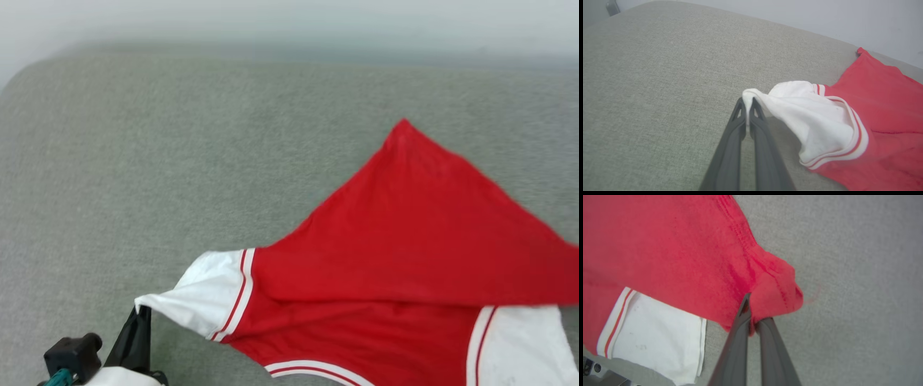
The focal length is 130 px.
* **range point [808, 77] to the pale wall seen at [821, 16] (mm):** 452
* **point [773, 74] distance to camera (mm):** 210
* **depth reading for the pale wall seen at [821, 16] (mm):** 518
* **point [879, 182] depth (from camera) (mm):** 134
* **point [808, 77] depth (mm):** 221
